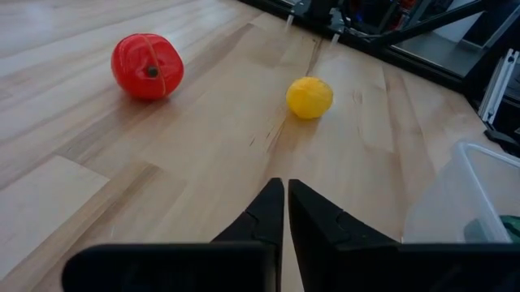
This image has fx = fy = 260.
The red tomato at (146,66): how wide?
approximately 5.8 centimeters

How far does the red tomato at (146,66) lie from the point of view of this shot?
approximately 21.8 centimeters

